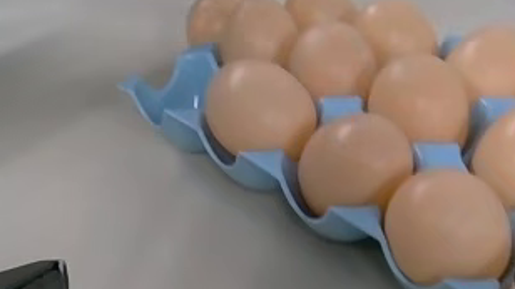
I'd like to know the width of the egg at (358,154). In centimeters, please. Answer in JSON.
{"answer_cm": 4.4}
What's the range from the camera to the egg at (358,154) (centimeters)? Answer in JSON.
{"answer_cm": 25.1}
